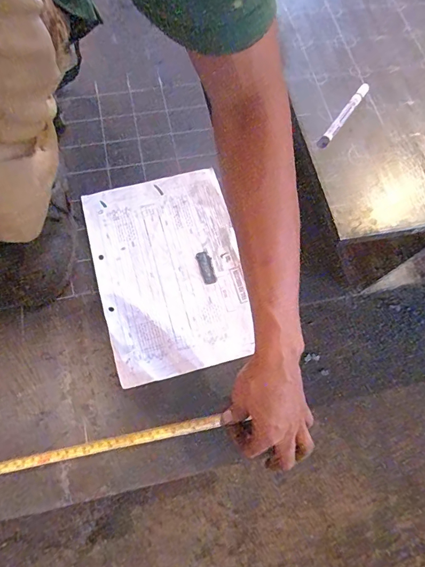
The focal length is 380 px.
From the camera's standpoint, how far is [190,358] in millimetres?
509

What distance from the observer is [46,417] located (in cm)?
48.4

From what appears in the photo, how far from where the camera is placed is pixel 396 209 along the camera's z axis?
588 millimetres

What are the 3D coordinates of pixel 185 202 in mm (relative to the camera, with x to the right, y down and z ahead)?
(-42, -125, 586)

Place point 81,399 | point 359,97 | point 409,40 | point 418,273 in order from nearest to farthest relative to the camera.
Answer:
point 81,399, point 359,97, point 409,40, point 418,273

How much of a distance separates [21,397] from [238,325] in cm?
29.6

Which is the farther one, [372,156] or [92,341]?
[372,156]

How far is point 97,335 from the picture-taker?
507mm

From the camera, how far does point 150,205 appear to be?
1.906ft

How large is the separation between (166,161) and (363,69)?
391 millimetres

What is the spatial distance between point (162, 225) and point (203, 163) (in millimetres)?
124

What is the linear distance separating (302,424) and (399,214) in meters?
0.35

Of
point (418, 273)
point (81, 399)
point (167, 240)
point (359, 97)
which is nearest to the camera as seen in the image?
point (81, 399)

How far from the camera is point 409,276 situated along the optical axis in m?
1.01

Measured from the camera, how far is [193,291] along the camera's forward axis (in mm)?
543

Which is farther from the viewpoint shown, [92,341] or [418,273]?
[418,273]

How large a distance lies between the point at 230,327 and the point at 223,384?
0.08 metres

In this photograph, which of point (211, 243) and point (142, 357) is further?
point (211, 243)

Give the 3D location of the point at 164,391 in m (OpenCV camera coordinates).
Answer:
(-0.062, 0.137, 0.496)

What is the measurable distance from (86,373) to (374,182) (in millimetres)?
511

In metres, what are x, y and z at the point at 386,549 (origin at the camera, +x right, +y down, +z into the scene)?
(0.504, 0.771, 1.155)

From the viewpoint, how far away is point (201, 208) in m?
0.58

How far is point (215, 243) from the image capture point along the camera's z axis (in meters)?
0.57
